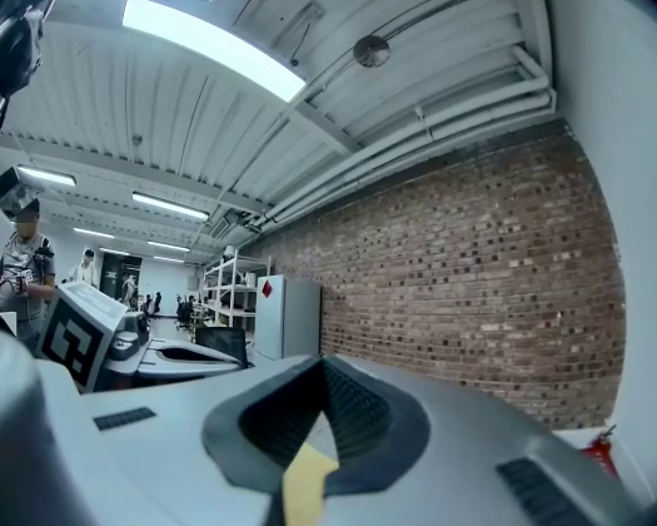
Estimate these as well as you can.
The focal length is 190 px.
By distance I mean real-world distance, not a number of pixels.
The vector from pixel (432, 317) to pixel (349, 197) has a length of 4.8 ft.
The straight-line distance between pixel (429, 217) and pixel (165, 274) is 21.0 ft.
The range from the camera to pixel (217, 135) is 4.9 ft.
